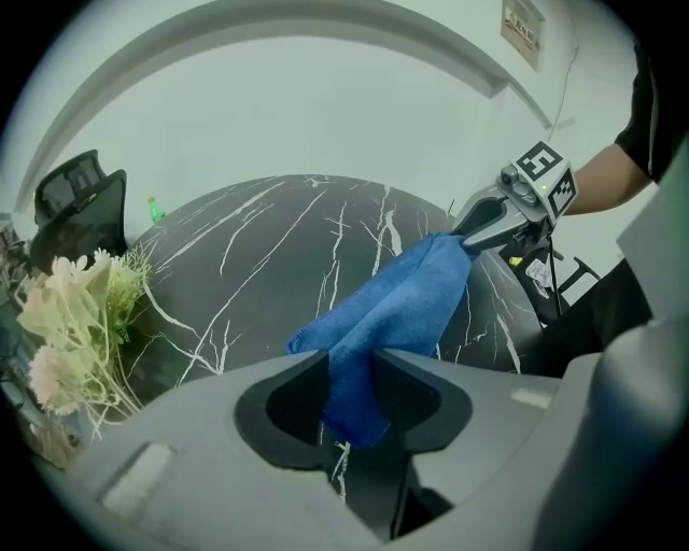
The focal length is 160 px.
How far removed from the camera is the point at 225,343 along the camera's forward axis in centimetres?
11.9

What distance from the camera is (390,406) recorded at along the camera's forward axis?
0.08 m

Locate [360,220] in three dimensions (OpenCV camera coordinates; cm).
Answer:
(2.4, -9.7, 29.4)

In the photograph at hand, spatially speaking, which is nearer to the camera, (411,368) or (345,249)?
(411,368)

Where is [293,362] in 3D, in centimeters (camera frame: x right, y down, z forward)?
(-3.0, 5.0, 8.0)

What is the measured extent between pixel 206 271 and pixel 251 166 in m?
0.78

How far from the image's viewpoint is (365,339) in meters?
0.11

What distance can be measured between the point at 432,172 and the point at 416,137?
10.05 inches

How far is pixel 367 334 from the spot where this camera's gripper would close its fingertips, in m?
0.01

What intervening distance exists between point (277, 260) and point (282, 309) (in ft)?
0.24

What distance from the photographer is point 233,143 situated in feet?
1.83

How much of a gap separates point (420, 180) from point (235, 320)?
3.707ft

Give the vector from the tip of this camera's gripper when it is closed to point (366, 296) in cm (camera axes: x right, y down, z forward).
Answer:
(1.2, -2.7, 5.9)

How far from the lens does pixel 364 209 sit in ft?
1.08

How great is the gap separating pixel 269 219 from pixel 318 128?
67.0cm

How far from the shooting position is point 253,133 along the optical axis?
0.56 m

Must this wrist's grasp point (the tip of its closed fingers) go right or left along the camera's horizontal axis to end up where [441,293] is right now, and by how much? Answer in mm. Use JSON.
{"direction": "right", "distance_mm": 75}

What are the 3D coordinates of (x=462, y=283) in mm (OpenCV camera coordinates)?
(116, 12, 144)

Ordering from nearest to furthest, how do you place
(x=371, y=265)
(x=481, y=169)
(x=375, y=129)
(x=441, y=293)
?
(x=441, y=293) → (x=371, y=265) → (x=375, y=129) → (x=481, y=169)

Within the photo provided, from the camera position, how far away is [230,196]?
34.2cm

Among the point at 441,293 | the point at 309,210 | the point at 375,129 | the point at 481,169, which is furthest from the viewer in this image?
the point at 481,169

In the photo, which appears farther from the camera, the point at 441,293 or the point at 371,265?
the point at 371,265

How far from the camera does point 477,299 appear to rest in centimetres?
18.5

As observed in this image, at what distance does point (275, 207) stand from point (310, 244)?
0.508 feet

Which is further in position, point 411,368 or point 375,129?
point 375,129

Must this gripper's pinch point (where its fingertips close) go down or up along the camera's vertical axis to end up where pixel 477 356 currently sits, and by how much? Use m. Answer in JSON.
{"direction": "down", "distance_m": 0.035}

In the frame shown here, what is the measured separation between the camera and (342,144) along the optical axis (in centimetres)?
68.7
